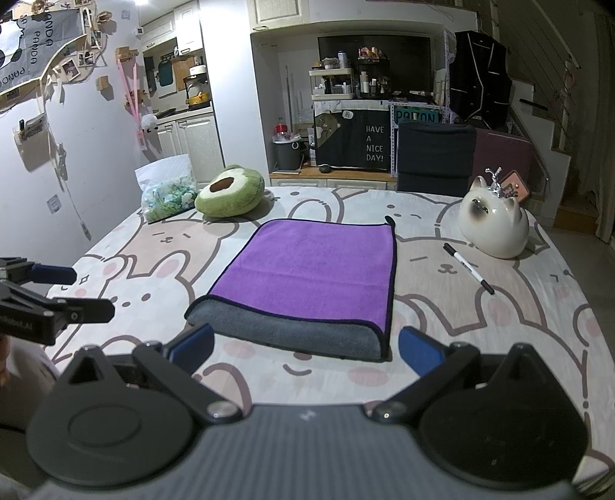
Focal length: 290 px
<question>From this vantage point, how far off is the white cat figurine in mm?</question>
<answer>approx. 455 mm</answer>
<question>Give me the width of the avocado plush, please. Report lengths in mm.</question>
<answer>approx. 167 mm</answer>
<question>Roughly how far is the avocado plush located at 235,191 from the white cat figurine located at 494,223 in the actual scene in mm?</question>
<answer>approx. 560 mm</answer>
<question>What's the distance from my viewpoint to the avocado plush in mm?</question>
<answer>approx. 639 mm</answer>
